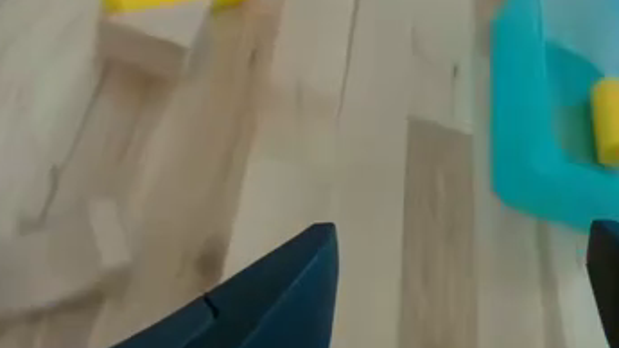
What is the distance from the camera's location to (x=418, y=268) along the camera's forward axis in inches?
12.05

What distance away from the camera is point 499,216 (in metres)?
0.340

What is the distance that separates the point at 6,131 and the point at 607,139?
0.350 m

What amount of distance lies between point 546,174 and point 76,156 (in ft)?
0.759

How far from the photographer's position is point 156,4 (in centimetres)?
31.1

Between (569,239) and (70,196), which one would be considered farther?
(569,239)

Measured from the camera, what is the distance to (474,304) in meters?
0.307

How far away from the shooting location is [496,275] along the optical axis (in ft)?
1.046

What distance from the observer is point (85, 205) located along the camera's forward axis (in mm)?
271

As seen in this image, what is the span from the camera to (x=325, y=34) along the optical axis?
0.362 metres

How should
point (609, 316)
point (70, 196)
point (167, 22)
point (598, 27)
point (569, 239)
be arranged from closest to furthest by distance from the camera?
1. point (609, 316)
2. point (70, 196)
3. point (167, 22)
4. point (569, 239)
5. point (598, 27)

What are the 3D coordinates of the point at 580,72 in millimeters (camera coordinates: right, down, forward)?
(216, -81, 433)

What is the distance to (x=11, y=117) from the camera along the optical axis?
278 mm

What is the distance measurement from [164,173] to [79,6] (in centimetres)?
10.2

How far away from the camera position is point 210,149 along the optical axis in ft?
0.988

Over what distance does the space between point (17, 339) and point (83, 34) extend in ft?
0.486

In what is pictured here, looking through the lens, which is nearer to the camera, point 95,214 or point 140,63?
point 95,214

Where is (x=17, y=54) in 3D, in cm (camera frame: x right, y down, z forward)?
(-13.3, -5.6, 29.3)

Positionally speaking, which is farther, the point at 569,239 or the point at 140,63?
the point at 569,239

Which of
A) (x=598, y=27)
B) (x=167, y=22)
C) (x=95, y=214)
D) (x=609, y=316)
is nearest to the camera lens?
(x=609, y=316)

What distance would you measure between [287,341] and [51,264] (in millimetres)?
203

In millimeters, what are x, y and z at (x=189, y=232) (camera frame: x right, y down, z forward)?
(-53, 26, 279)

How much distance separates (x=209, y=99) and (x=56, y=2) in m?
0.088
